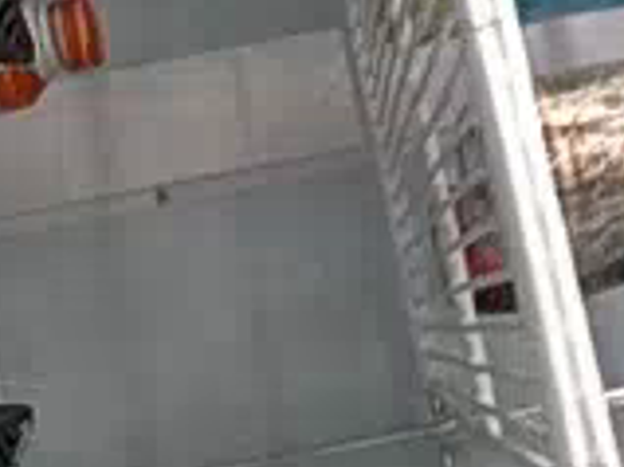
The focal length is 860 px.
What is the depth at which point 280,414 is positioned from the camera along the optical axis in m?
0.555

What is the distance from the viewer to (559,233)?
22.2cm

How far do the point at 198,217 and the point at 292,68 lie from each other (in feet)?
0.390

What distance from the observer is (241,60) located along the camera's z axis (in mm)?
576

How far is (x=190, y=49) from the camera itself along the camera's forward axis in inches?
23.20

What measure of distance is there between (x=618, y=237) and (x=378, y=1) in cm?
20.8

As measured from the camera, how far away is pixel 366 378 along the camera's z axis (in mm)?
555

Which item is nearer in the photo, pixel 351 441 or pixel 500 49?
pixel 500 49

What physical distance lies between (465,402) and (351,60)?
9.34 inches

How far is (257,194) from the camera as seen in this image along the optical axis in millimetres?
576

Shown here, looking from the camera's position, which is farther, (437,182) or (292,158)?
(292,158)

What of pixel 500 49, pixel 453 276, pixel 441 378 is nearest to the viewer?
pixel 500 49

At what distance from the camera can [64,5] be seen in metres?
0.431

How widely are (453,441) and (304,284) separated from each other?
0.481 ft

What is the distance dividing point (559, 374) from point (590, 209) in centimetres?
7.9

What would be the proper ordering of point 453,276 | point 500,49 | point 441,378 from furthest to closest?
point 441,378 → point 453,276 → point 500,49

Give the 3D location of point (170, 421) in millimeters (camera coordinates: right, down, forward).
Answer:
(-92, 123, 558)

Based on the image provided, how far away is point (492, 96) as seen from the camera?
223 mm

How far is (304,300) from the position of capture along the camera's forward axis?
22.27 inches

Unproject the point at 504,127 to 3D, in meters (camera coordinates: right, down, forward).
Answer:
(0.050, -0.028, 0.223)

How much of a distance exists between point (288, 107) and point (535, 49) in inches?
6.69

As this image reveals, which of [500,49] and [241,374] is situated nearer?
[500,49]

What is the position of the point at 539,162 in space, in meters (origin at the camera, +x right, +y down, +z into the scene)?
(0.060, -0.019, 0.223)
